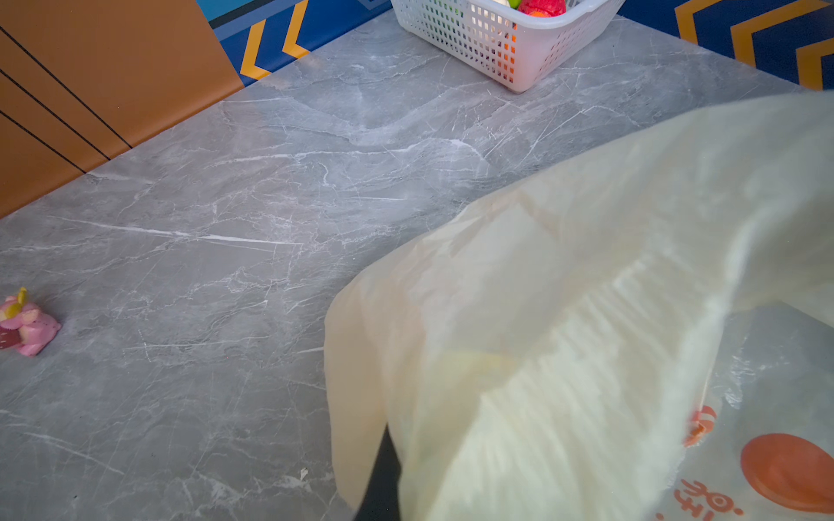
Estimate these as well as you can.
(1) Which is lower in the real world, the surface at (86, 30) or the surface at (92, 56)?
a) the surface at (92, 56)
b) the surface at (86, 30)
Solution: a) the surface at (92, 56)
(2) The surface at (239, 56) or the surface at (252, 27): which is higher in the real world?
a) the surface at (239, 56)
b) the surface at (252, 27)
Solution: b) the surface at (252, 27)
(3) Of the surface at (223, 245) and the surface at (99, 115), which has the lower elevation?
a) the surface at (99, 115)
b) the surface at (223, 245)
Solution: b) the surface at (223, 245)
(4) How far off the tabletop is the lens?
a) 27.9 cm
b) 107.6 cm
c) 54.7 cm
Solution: a) 27.9 cm
